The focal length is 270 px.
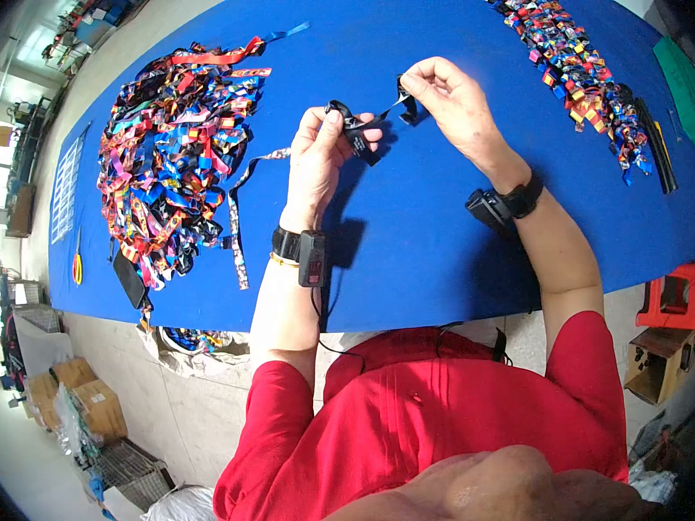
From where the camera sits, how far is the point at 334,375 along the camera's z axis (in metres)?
0.476

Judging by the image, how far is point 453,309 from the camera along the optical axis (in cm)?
37.9

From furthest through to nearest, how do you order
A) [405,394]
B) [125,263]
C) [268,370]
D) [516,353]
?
[516,353], [125,263], [268,370], [405,394]

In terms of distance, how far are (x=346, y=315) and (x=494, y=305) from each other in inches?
9.18

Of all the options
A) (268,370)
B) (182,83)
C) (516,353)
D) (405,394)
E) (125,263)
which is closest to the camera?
(405,394)

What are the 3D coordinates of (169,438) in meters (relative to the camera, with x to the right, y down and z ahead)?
(-1.404, 1.441, 1.417)

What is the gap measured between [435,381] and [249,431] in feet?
0.694

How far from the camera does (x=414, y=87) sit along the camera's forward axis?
0.237 m

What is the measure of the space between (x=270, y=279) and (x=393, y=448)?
252mm

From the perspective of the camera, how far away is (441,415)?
225 mm

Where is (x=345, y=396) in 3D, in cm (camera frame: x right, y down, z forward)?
(-0.2, 15.2, 27.2)

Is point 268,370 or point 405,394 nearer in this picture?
point 405,394

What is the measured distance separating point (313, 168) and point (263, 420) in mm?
292

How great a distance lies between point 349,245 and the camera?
1.295ft

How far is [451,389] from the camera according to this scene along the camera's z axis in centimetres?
25.1

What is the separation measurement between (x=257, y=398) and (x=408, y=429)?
0.181 metres

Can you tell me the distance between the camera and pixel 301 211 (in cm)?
31.7

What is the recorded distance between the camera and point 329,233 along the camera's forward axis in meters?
0.402

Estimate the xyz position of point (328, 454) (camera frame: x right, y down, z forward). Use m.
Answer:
(-0.016, 0.184, 0.204)

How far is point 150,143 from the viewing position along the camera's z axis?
15.00 inches

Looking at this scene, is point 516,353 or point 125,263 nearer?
point 125,263

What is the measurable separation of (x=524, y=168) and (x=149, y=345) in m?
1.307
